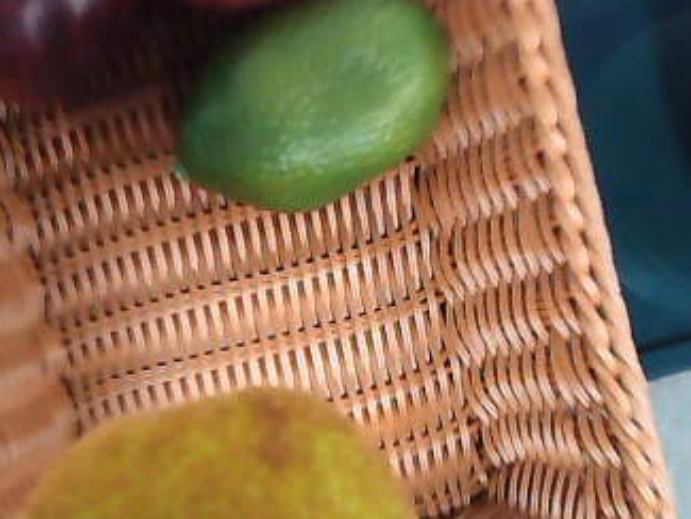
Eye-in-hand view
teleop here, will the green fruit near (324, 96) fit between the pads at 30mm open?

no

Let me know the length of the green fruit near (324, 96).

81mm

